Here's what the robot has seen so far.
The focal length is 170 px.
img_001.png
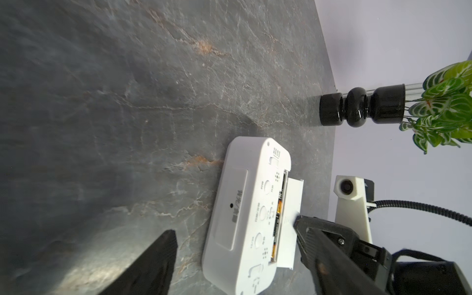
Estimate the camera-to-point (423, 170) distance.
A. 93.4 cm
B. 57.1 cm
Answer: B. 57.1 cm
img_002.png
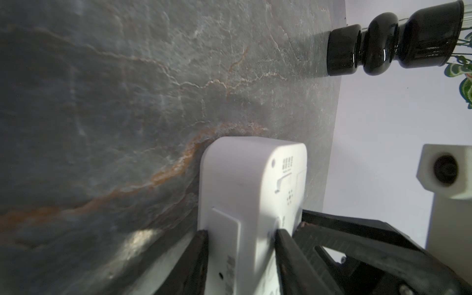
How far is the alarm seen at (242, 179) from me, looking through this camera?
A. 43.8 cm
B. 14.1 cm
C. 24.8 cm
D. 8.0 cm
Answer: D. 8.0 cm
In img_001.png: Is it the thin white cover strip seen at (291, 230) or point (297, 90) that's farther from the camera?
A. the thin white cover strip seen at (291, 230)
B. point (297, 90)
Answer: B. point (297, 90)
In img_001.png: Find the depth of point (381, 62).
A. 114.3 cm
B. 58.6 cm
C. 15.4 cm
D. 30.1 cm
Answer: B. 58.6 cm
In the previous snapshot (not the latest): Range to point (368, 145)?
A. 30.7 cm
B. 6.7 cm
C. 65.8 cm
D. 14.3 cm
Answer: C. 65.8 cm
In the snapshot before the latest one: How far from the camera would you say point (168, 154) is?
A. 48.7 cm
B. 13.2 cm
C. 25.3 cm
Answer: B. 13.2 cm
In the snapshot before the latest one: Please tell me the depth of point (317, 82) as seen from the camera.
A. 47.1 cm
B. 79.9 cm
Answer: A. 47.1 cm
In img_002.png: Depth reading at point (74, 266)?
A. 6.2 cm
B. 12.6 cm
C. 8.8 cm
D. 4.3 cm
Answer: A. 6.2 cm
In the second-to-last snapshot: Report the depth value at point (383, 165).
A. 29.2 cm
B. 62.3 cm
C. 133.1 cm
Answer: B. 62.3 cm
